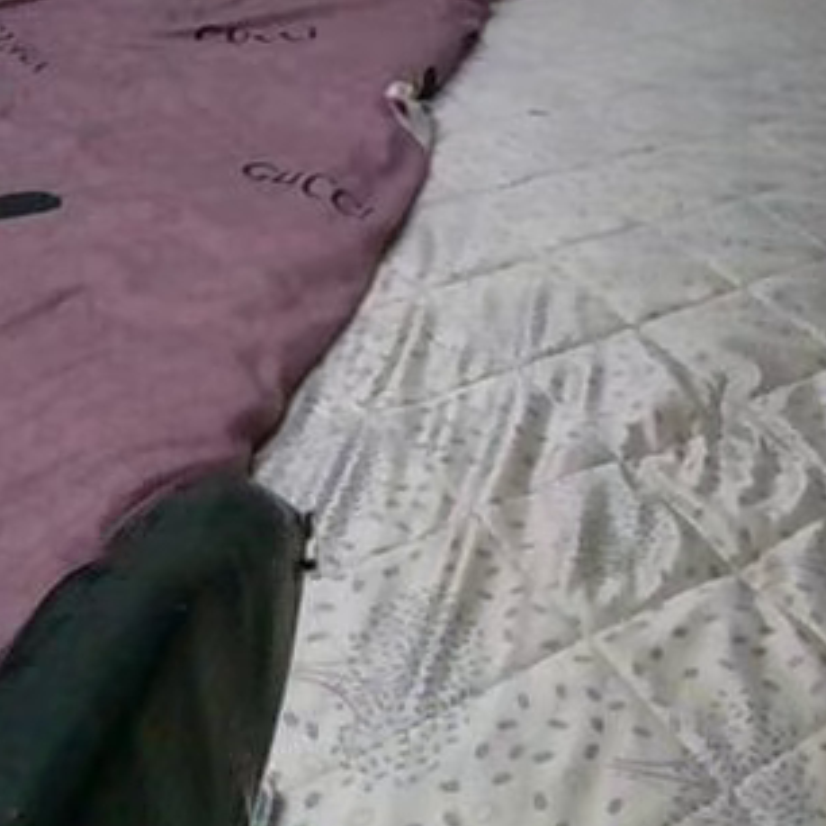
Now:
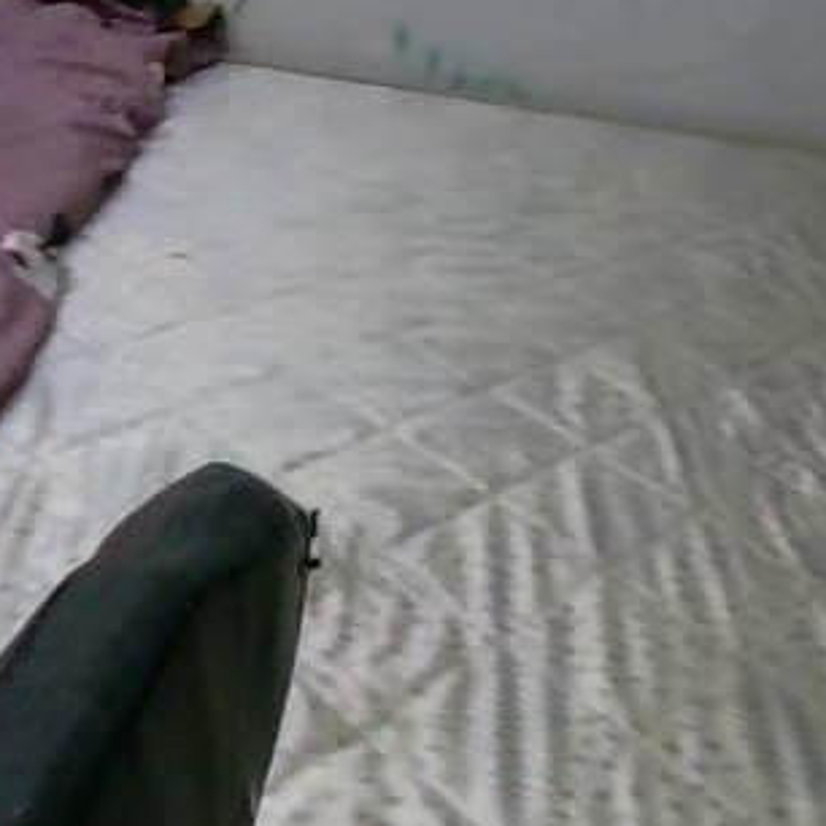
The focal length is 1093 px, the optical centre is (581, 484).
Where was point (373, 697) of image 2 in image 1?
[743, 535]
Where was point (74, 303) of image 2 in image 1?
[444, 153]
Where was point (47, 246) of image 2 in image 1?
[421, 98]
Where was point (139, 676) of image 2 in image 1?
on the gripper
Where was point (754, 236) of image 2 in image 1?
out of view
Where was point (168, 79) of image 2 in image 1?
out of view
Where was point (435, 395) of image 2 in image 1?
[787, 258]
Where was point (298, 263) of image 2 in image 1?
[647, 124]
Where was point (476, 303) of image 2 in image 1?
[823, 171]
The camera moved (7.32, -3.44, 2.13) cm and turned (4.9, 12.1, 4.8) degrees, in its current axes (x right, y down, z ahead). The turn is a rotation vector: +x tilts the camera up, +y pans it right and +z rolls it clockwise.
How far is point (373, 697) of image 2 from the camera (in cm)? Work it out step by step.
Same point in image 1: (743, 535)
Lens distortion: small
Without the rotation = (743, 535) rotated by (-4.9, -12.1, -4.8) degrees = (519, 625)
Parallax in x = 519 - 373 = 146 px
Pixels from centre = 519 - 581 = -62 px
Depth = (focal length * move right - pixels from centre * move ahead) / parallax = (1093 * 7.32 - (-62) * 2.13) / 146 = (8000.76 - (-132.06)) / 146 = 8132.82 / 146 = 55.7 cm
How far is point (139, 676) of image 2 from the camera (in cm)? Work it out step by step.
Same point in image 1: it moves with the camera, so can't triangulate
Depth by eye ≈ 6.5 cm
